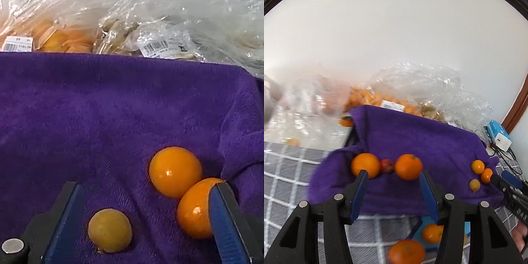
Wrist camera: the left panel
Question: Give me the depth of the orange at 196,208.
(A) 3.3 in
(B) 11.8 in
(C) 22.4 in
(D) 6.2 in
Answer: D

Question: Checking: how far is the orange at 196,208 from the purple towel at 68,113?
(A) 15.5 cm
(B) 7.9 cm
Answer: A

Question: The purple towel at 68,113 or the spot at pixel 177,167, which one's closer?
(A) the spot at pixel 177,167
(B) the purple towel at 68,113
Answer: A

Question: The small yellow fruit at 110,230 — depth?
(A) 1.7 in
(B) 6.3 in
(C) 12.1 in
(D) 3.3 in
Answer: B

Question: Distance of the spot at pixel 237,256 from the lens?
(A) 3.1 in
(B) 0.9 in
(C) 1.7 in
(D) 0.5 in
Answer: A

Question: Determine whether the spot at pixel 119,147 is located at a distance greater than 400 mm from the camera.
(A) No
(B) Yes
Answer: A

